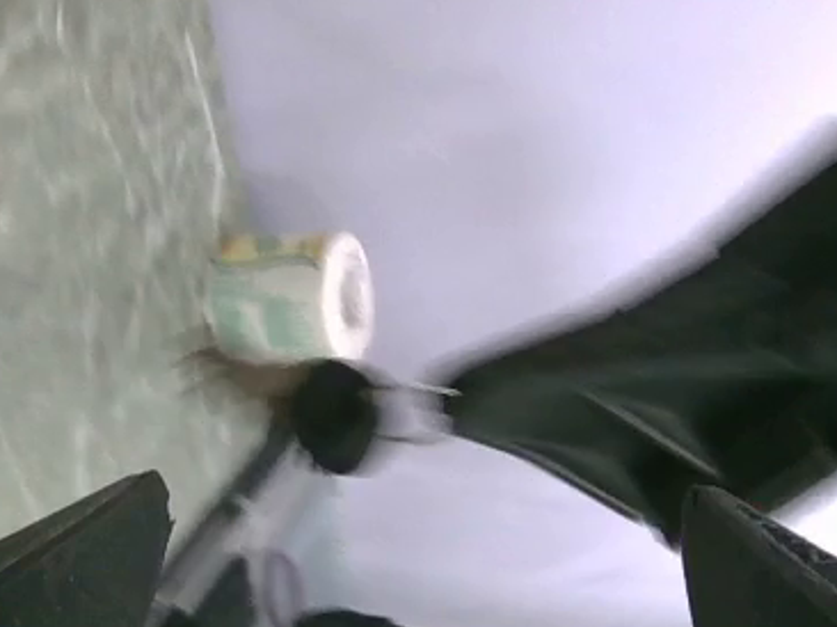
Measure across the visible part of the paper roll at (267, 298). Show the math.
Physical size ~ 12.1 cm
Edges: (206, 298), (371, 298)
Size in pixels = 371 - 206 = 165 px
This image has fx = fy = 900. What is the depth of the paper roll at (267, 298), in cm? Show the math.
Distance from the camera = focal length * physical size / size in pixels = 900 * 12.1 / 165 = 66.0 cm
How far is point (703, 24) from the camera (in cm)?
62.4
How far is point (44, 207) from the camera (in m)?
0.47
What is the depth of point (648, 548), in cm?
84.5
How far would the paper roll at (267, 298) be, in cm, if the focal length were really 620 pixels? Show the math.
Distance from the camera = focal length * physical size / size in pixels = 620 * 12.1 / 165 = 45.5 cm
